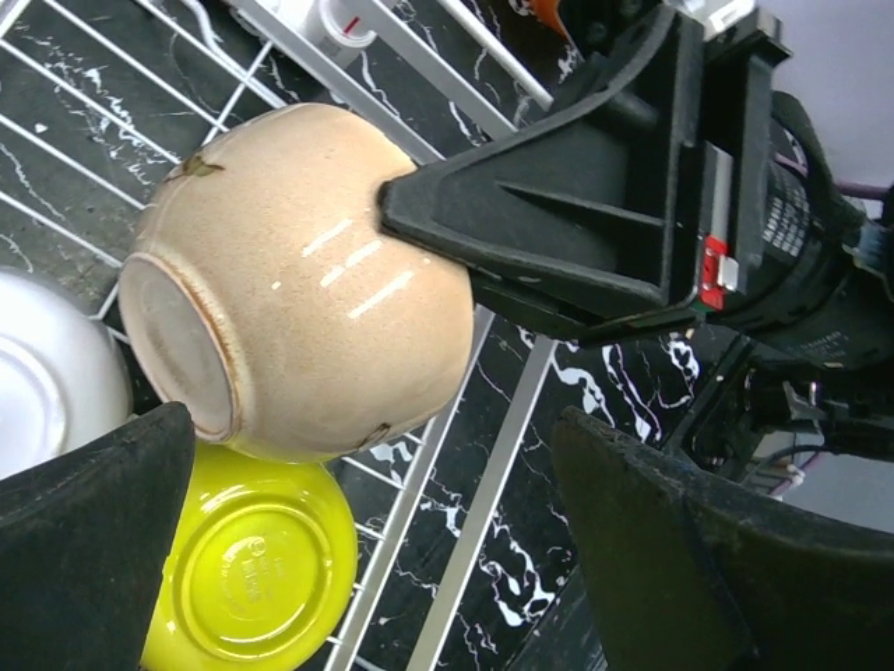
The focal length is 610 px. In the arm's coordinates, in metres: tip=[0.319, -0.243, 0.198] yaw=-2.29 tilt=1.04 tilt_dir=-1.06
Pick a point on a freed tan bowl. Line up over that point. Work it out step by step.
Freed tan bowl: at (298, 318)
Spot straight below the gripper: (356, 412)
Gap right in the image ~ -0.018 m
Gap up in the image ~ 0.023 m
Image right, in the arm's axes = (cos(yaw), sin(yaw)) = (cos(-2.29), sin(-2.29)) = (-0.659, -0.752)
Image up, in the arm's axes = (-sin(yaw), cos(yaw)) = (0.752, -0.659)
Move = gap right * image right + gap up * image up = -0.018 * (-0.659, -0.752) + 0.023 * (0.752, -0.659) = (0.029, -0.002) m
Goal = tip + move = (0.319, -0.243) + (0.029, -0.002) = (0.348, -0.245) m
Length of the move = sqrt(0.029**2 + (-0.002)**2) = 0.029 m
Lined up before the move (within 0.02 m)? 0.029 >= 0.02, so no
